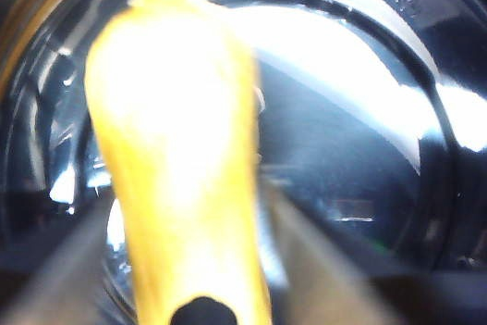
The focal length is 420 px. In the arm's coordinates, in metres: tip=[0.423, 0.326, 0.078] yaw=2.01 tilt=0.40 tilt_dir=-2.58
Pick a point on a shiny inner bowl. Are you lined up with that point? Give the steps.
Shiny inner bowl: pixel (358, 120)
Where the gripper would land: (198, 189)
Error right in the picture ≈ 0.058 m
Error up in the picture ≈ 0.023 m
Picture right, in the arm's axes = (cos(yaw), sin(yaw)) = (cos(2.01), sin(2.01)) = (-0.425, 0.905)
Picture up, in the arm's axes = (-sin(yaw), cos(yaw)) = (-0.905, -0.425)
Move = error right × picture right + error up × picture up = 0.058 × (-0.425, 0.905) + 0.023 × (-0.905, -0.425) = (-0.045, 0.043) m
New position = tip + move = (0.423, 0.326) + (-0.045, 0.043) = (0.378, 0.369) m
Distance to move = √((-0.045)² + 0.043²) = 0.062 m
Lined up (within 0.02 m)? 0.062 ≥ 0.02, so no
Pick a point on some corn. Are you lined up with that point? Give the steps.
Corn: pixel (174, 148)
Where the gripper would land: (198, 189)
Error right in the picture ≈ -0.005 m
Error up in the picture ≈ 0.016 m
Picture right, in the arm's axes = (cos(yaw), sin(yaw)) = (cos(2.01), sin(2.01)) = (-0.425, 0.905)
Picture up, in the arm's axes = (-sin(yaw), cos(yaw)) = (-0.905, -0.425)
Move = error right × picture right + error up × picture up = -0.005 × (-0.425, 0.905) + 0.016 × (-0.905, -0.425) = (-0.012, -0.011) m
New position = tip + move = (0.423, 0.326) + (-0.012, -0.011) = (0.411, 0.315) m
Distance to move = √((-0.012)² + (-0.011)²) = 0.016 m
Lined up (within 0.02 m)? 0.016 < 0.02, so yes
